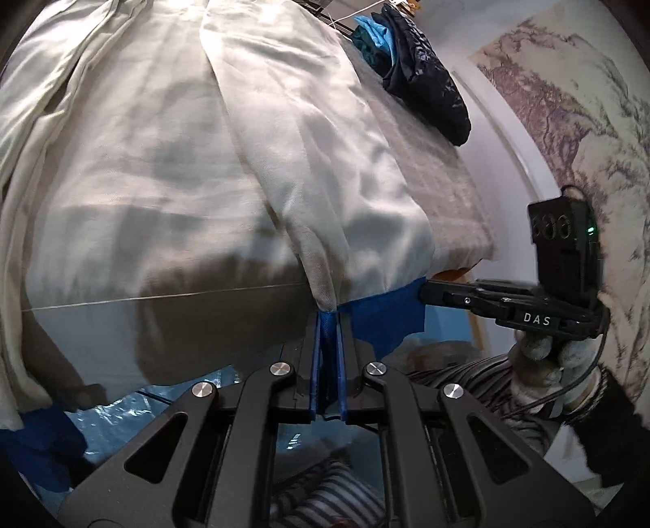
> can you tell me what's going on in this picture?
a black gripper with blue-covered tips is at the edge of a large cream-white cloth item, while a gloved hand holds another black device marked das on the right.
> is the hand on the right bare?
no, it's wearing a light-coloured glove.
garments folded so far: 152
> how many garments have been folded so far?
152 garments have been folded so far.
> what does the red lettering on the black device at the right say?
it says das, but the lettering is white
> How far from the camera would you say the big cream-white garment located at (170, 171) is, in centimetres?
10.7 cm
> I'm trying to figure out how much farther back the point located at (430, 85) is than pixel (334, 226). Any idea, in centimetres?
22.0 cm
